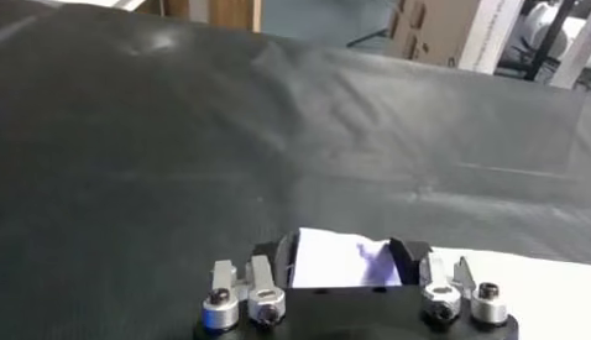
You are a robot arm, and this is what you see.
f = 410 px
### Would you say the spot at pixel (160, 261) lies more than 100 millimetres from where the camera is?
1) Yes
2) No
1

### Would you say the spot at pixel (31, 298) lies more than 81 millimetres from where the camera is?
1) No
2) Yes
2

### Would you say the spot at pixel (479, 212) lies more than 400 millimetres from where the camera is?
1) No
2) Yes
1

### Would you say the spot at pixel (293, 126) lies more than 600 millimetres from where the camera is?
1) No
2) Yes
1

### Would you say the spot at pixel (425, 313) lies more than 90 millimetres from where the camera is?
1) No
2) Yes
2

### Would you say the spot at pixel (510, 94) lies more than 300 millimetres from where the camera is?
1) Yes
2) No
1

